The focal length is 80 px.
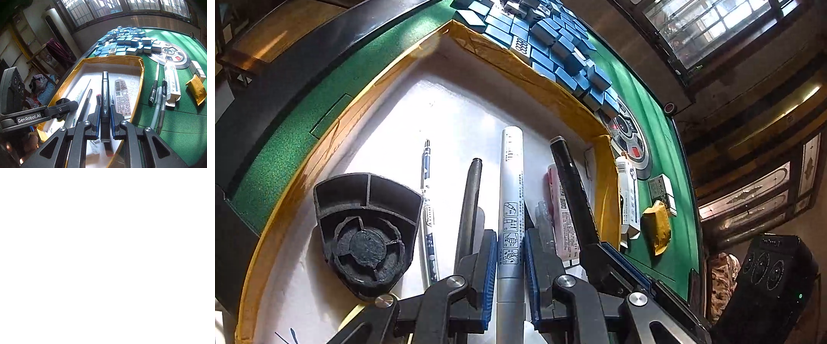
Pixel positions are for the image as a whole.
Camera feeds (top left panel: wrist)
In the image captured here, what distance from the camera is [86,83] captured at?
0.260m

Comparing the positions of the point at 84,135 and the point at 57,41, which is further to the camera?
the point at 57,41

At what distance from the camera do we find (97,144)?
13.2 cm

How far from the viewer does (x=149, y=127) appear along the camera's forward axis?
6.6 cm

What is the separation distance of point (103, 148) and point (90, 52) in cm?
44.1

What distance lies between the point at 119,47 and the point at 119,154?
0.376 m

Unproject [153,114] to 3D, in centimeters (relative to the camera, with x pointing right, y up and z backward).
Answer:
(10.6, -5.8, -14.0)

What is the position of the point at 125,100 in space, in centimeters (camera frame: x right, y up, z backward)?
(4.6, -2.8, -16.5)

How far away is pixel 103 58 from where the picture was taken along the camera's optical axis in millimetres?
254

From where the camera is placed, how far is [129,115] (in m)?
0.148

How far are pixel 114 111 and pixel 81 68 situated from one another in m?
0.243

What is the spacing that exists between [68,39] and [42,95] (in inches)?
49.36

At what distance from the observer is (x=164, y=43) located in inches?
10.49

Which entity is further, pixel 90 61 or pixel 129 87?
pixel 90 61

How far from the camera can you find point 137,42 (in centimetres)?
27.9

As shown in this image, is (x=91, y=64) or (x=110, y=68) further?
(x=91, y=64)

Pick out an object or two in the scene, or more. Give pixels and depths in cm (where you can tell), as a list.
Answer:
- yellow packet (197, 89)
- white carton (172, 83): 14.1 cm
- green mahjong table (181, 122)
- small box (197, 71)
- white tube (122, 95): 17.3 cm
- black marker (105, 95): 13.3 cm

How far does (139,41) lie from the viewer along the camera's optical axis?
30.1cm
